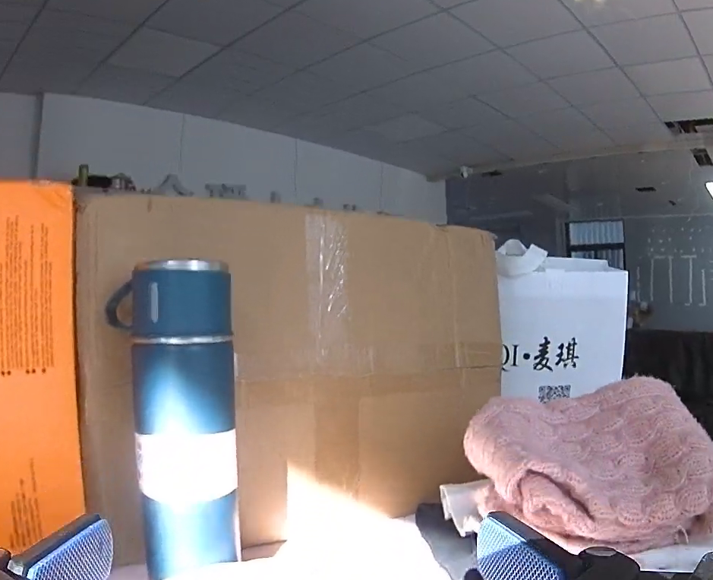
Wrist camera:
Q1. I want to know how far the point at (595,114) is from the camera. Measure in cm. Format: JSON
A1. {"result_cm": 422}

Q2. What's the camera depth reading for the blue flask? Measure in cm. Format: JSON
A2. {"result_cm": 32}

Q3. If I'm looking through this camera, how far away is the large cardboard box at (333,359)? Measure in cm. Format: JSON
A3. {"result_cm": 47}

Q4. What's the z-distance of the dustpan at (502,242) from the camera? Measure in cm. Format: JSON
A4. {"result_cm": null}

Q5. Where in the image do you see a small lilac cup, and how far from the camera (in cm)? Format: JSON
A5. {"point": null, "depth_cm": null}

